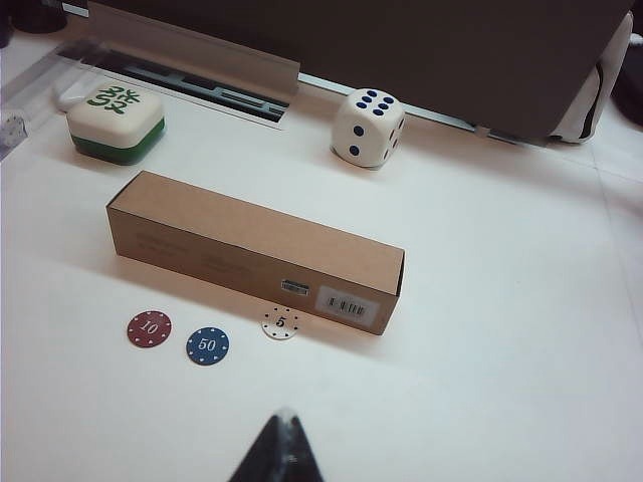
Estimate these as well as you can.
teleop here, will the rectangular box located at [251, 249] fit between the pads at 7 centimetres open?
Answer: no
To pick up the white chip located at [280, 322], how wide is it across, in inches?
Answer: 1.4 inches
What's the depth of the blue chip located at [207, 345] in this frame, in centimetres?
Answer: 43.0 centimetres
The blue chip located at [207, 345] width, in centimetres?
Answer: 3.9 centimetres
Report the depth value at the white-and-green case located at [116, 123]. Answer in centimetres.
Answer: 54.2 centimetres
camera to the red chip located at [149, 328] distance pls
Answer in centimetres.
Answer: 43.2 centimetres
